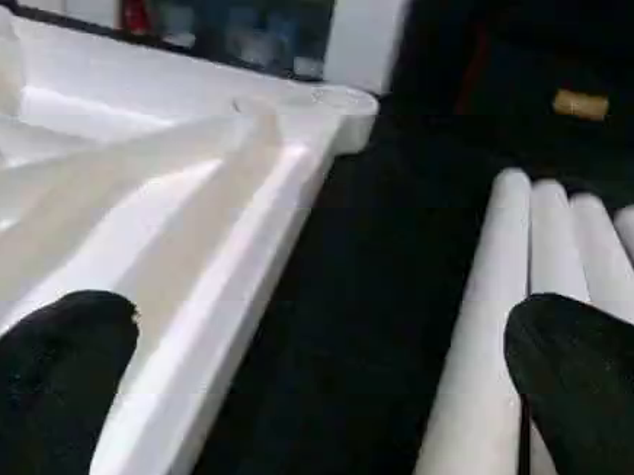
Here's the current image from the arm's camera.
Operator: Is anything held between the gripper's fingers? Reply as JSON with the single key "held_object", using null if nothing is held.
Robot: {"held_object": null}
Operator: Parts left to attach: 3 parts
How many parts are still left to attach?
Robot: 3 parts
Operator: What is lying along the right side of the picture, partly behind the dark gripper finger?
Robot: It is a row of white rods with rounded ends.
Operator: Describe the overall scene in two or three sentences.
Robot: A large white piece with raised edges and ribs lies on the left of a black surface, and several white rods lie side by side on the right. Two dark gripper fingers reach in from the lower corners, spread apart. The background is mostly dark, with a small tan object at the upper right and some blurry items at the top.
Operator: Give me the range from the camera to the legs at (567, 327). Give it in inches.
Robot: 3.4 in
